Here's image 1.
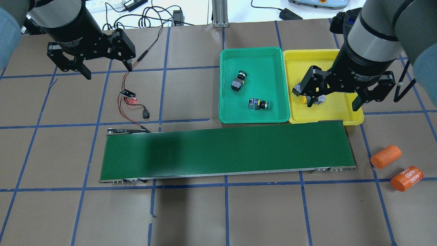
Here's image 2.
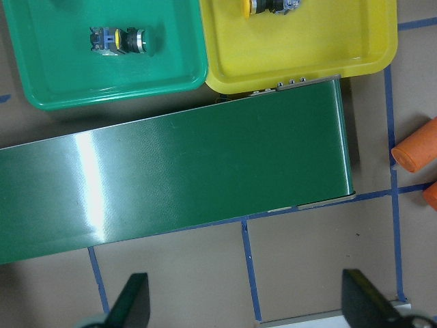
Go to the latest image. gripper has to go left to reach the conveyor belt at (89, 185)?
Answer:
Yes.
